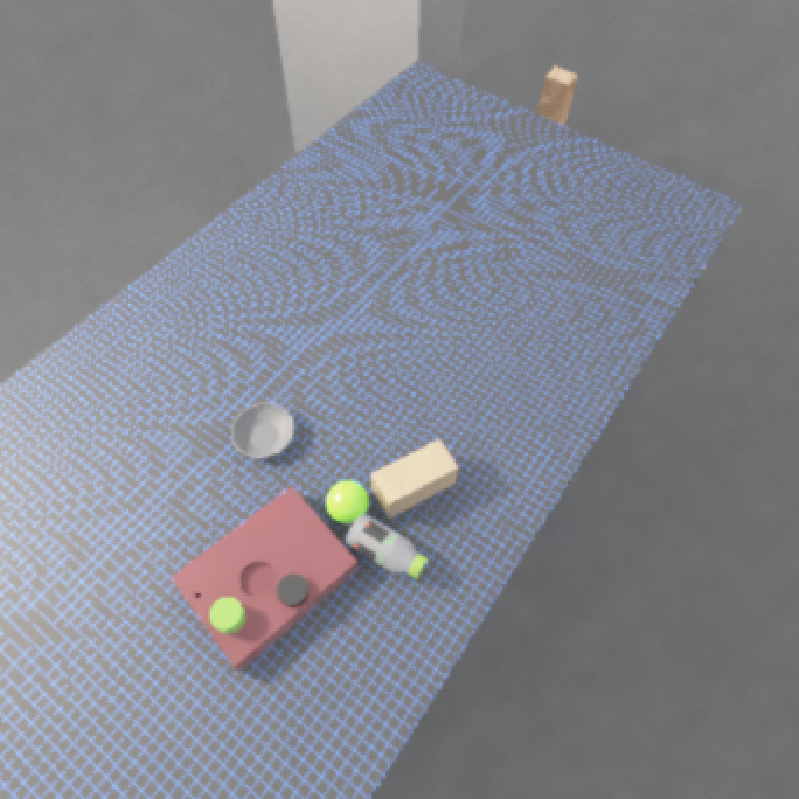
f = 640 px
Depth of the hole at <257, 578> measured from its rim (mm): 9 millimeters
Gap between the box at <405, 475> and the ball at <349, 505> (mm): 15 millimeters
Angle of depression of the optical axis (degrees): 59 degrees
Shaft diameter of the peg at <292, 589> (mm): 39 millimeters
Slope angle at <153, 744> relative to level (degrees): 0 degrees
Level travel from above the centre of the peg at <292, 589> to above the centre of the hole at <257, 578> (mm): 51 millimeters
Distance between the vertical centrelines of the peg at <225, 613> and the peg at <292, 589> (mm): 83 millimeters
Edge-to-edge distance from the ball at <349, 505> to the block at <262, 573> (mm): 16 millimeters
